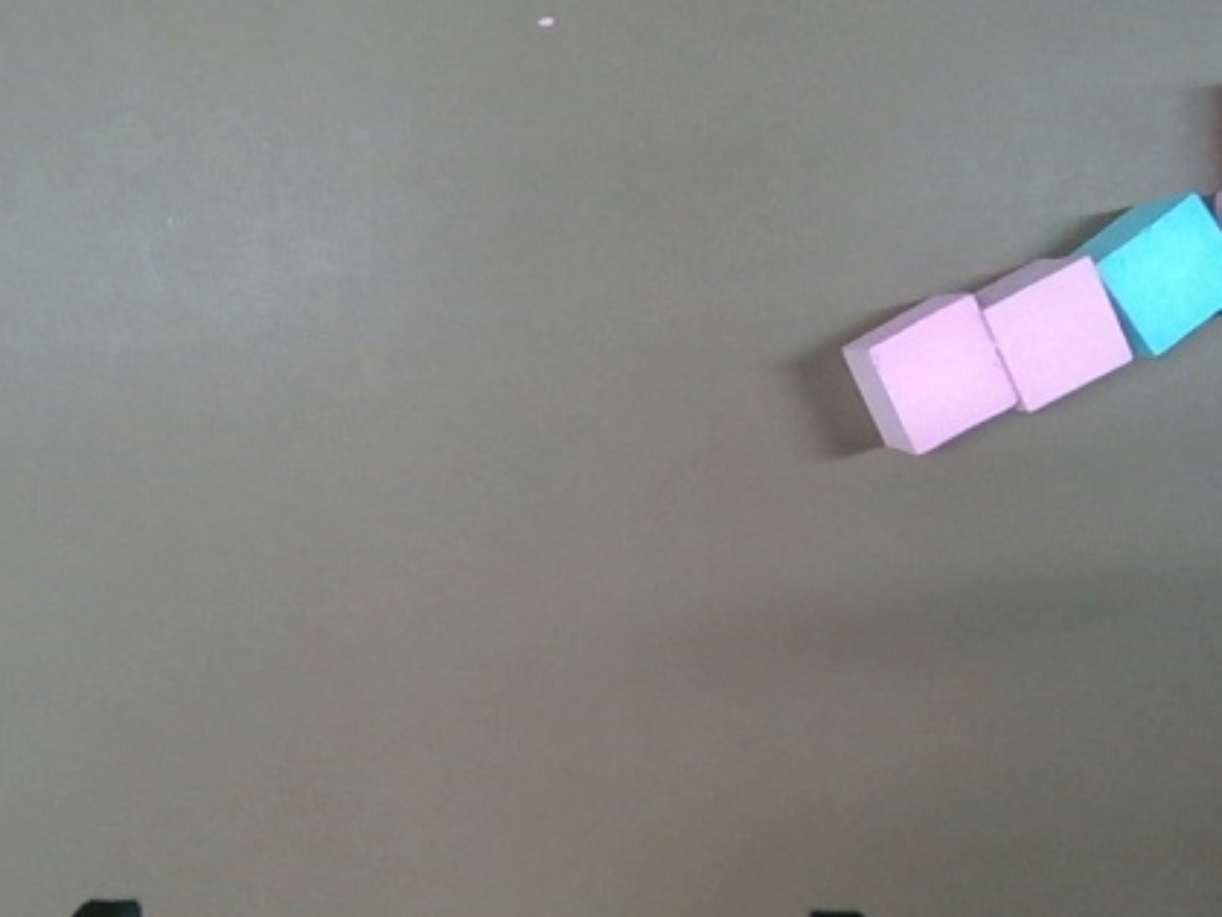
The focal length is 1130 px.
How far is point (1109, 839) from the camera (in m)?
0.696
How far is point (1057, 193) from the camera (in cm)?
62.5
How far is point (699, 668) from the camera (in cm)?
67.7
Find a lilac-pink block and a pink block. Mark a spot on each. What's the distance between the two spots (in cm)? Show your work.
Lilac-pink block: at (929, 368), depth ~ 58.3 cm
Pink block: at (1051, 318), depth ~ 57.6 cm
Offset across the image ~ 6.5 cm
Depth offset = 58.3 - 57.6 = 0.7 cm
Distance = sqrt(offset across the image**2 + depth offset**2) = sqrt(6.5**2 + 0.7**2) = 6.5 cm
